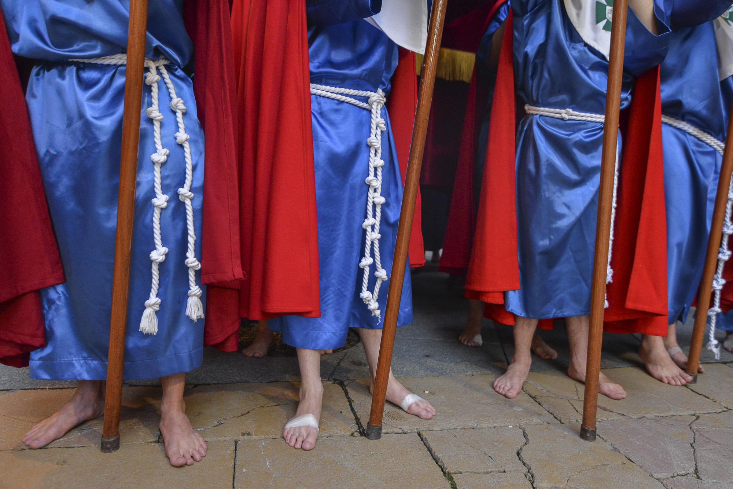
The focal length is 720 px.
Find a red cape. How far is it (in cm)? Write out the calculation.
Pixel: (629, 219)
Edges: (473, 89), (665, 333)
Size in pixels = sqrt((665 - 473)**2 + (333 - 89)**2) = 310 px
Actual size ~ 104.3 cm
Depth = focal length * actual size / size in pixels = 720 * 104.3 / 310 = 242.2 cm
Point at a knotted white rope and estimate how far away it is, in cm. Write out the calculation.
Pixel: (159, 194)
Edges: (148, 58), (187, 316)
Size in pixels = sqrt((187 - 148)**2 + (316 - 58)**2) = 261 px
Actual size ~ 68.3 cm
Depth = focal length * actual size / size in pixels = 720 * 68.3 / 261 = 188.4 cm
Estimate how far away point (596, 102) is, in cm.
234.1
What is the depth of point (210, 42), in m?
1.92
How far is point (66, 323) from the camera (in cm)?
190.4
